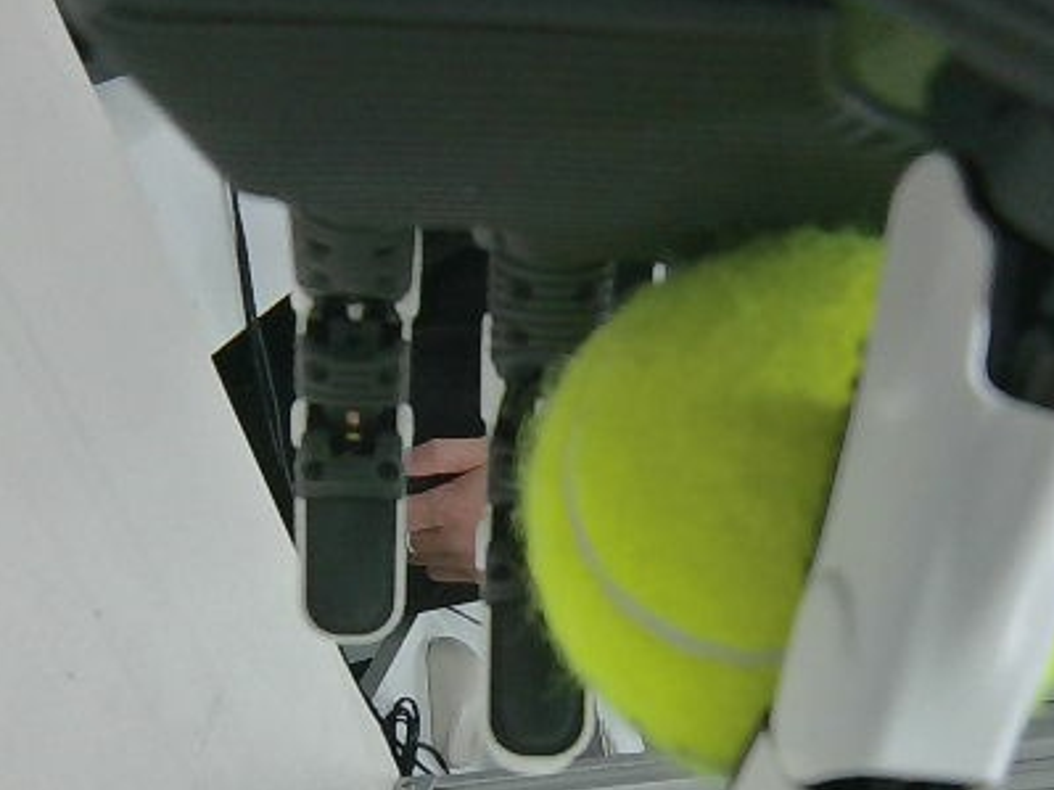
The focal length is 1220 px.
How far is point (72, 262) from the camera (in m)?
0.499
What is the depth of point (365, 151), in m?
0.090
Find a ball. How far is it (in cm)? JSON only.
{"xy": [743, 495], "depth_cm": 10.1}
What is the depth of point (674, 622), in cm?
10.4
